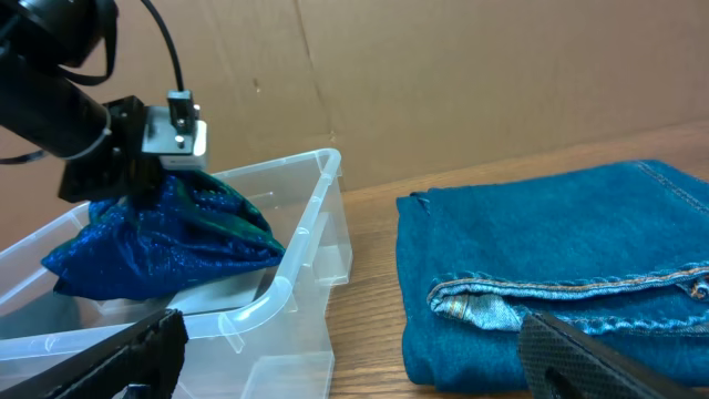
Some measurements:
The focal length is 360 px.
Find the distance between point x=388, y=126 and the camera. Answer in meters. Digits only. 0.602
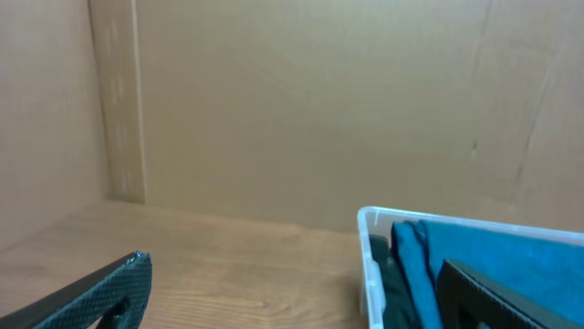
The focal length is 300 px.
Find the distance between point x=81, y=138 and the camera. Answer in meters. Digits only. 0.656
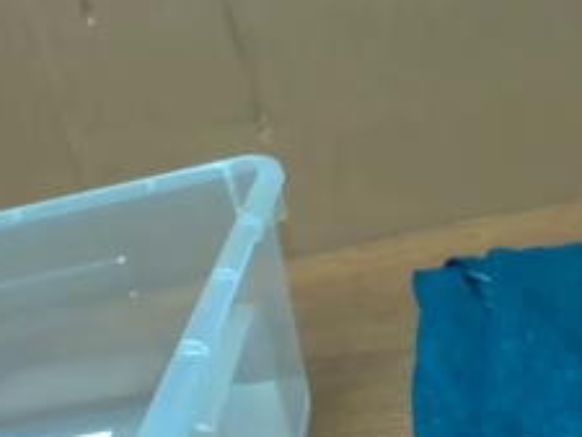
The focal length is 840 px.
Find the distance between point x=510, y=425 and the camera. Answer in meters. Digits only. 0.280
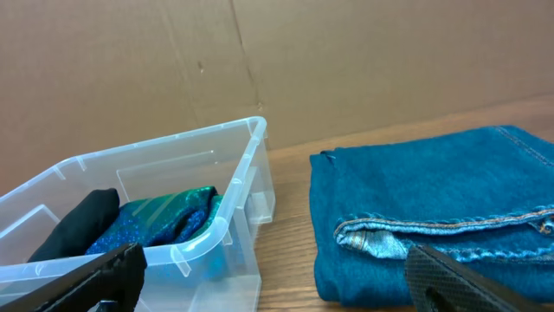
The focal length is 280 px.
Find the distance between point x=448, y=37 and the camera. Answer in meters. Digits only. 0.530
